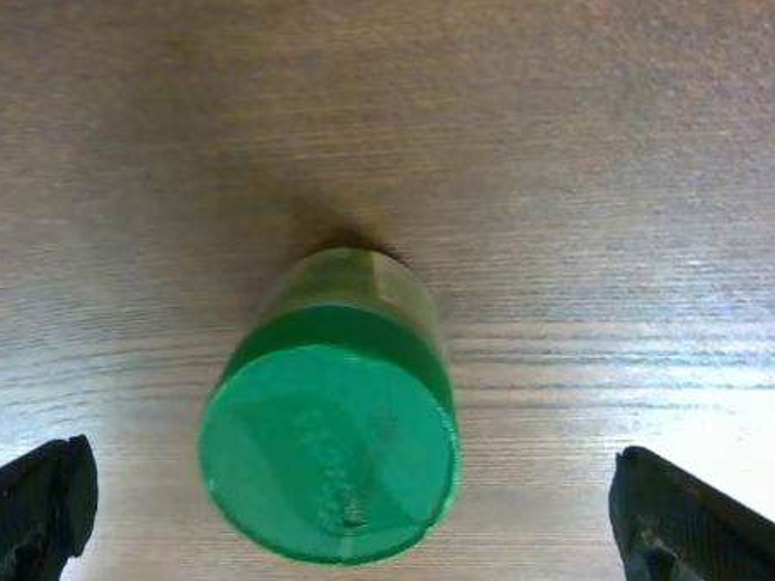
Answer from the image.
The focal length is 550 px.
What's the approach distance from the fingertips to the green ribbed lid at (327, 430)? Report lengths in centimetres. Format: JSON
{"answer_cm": 3.3}
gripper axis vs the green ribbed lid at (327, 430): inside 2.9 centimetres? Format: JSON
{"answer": true}
